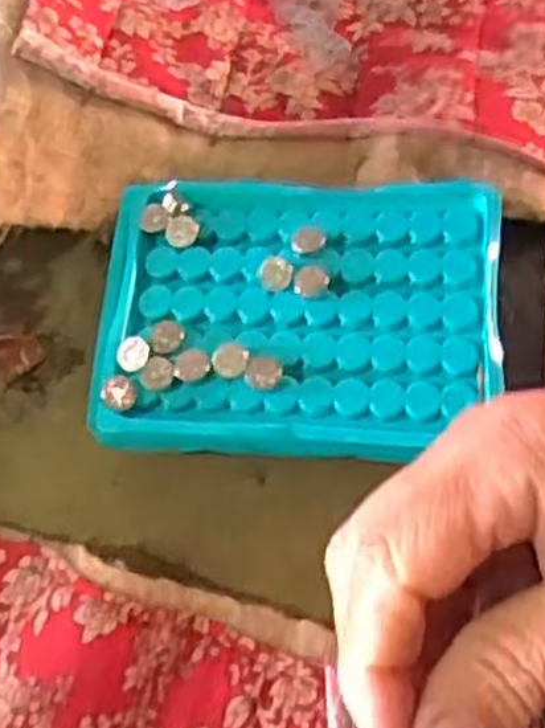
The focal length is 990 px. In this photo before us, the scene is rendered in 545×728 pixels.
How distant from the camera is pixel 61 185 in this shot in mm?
360

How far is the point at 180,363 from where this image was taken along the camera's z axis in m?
0.335

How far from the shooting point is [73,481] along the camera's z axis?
352 mm

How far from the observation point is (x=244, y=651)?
0.316 meters

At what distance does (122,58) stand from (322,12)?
89 mm

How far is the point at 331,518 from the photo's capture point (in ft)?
1.110

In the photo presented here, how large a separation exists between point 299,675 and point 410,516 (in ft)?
0.308

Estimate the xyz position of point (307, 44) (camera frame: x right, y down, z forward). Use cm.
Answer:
(1.4, -13.1, 39.6)

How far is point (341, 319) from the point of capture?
33.5cm

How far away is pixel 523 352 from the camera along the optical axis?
0.356 m

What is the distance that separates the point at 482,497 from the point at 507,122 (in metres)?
0.181

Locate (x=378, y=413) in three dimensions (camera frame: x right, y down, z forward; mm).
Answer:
(35, 16, 323)

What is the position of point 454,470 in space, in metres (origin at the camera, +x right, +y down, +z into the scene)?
(0.044, 0.025, 0.241)

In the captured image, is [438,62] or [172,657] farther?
[438,62]

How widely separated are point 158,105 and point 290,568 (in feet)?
0.576

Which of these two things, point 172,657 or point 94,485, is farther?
point 94,485

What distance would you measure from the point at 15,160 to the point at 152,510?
0.132 m

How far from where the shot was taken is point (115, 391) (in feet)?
1.065

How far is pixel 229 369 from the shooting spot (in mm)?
329

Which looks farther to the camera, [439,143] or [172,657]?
[439,143]

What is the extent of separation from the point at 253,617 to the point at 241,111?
0.619ft
